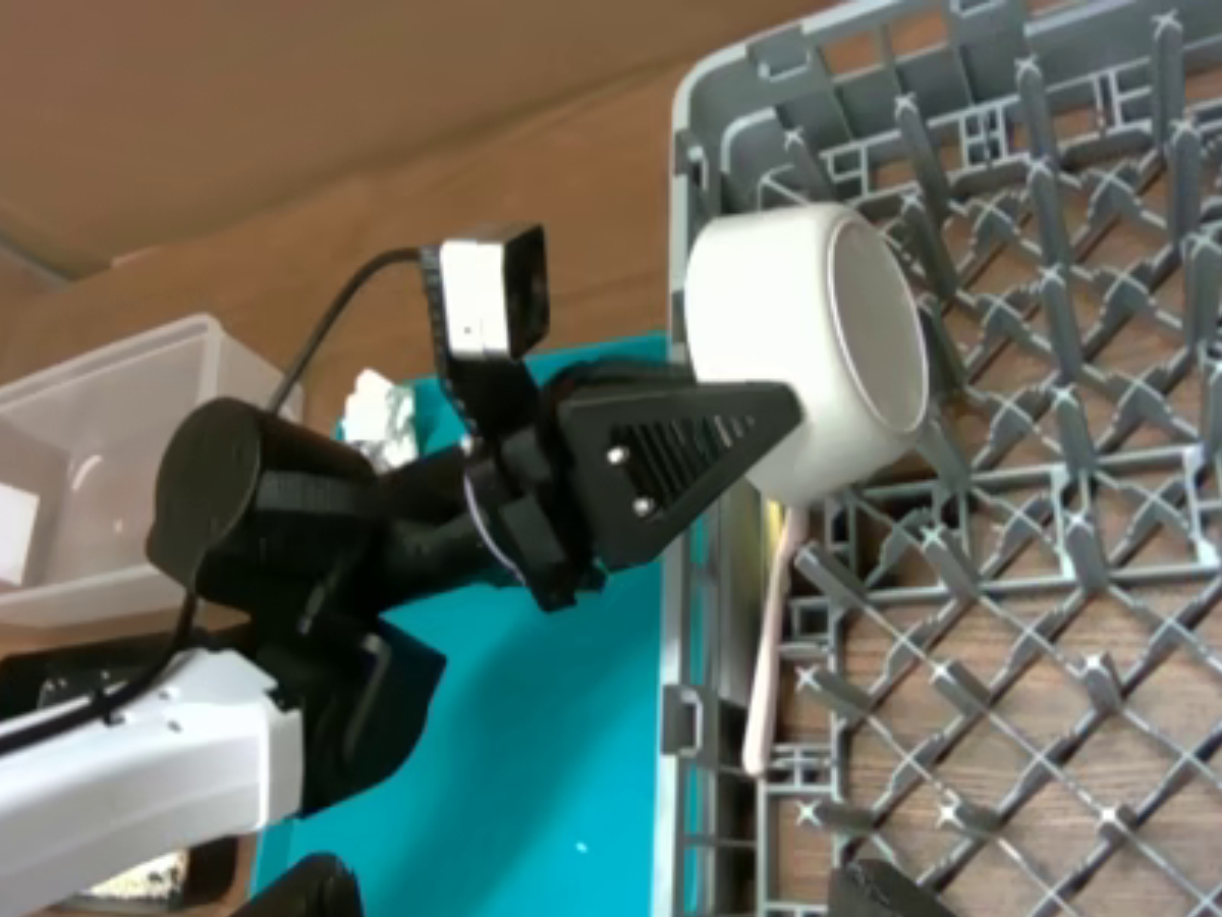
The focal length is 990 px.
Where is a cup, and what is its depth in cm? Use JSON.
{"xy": [798, 291], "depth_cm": 34.0}
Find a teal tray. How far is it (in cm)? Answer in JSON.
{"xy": [493, 845], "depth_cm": 55.2}
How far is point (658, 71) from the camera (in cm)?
66.8
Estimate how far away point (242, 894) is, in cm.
64.1
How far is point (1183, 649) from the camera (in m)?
0.41
